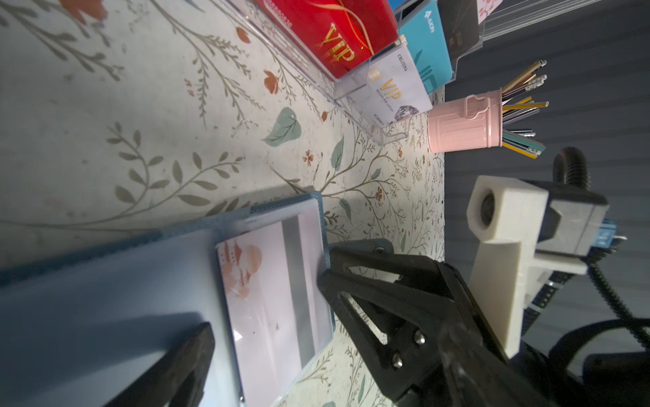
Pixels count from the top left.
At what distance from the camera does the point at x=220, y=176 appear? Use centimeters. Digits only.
11
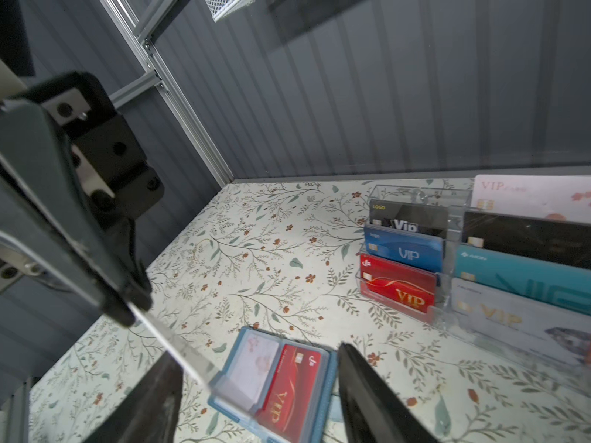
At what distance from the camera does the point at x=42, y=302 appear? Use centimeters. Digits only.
54
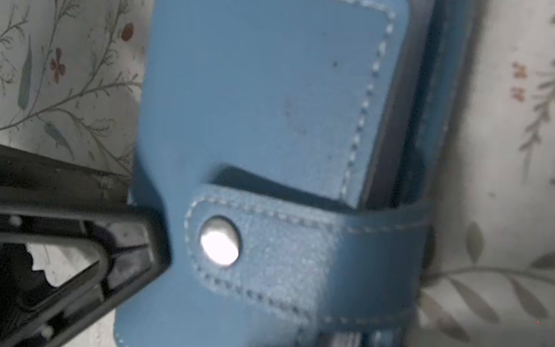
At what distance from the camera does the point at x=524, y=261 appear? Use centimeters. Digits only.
8
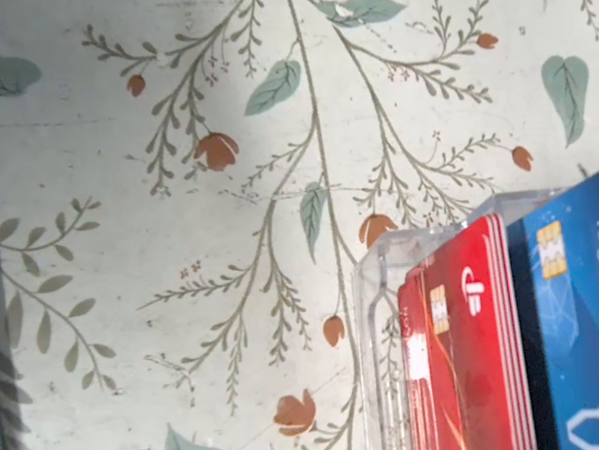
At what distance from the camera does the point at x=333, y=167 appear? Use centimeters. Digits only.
18
